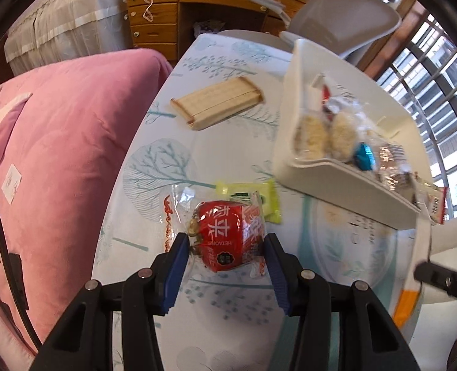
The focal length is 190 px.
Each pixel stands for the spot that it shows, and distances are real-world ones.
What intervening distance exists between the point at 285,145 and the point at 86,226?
0.420m

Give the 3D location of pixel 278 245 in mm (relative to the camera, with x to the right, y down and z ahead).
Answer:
(28, 34, 99)

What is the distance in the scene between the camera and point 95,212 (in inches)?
14.07

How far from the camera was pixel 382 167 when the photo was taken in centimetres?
20.1

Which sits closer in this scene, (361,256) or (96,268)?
(96,268)

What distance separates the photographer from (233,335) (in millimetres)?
155

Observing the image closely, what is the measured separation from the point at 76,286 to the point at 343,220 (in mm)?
528

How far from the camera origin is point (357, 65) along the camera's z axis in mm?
657

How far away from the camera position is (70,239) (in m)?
0.283

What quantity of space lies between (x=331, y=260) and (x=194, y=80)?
12.78 inches

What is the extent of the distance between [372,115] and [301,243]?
33.1cm

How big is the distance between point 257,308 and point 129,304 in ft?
0.527

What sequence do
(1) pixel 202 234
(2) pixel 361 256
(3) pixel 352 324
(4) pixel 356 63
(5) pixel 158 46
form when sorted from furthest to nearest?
(5) pixel 158 46, (4) pixel 356 63, (2) pixel 361 256, (1) pixel 202 234, (3) pixel 352 324

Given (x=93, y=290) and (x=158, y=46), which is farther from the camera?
(x=158, y=46)

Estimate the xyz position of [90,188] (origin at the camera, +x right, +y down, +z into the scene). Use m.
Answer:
(-0.308, 0.004, 0.340)

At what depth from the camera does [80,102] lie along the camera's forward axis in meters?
0.360

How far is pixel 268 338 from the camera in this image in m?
0.158

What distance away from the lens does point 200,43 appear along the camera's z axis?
31.3 cm

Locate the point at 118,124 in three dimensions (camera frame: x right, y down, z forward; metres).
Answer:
(-0.278, -0.157, 0.403)

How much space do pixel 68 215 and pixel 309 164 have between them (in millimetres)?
437

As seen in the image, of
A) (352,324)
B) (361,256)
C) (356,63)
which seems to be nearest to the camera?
(352,324)

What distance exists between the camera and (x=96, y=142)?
0.354 meters

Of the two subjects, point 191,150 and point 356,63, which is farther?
point 356,63
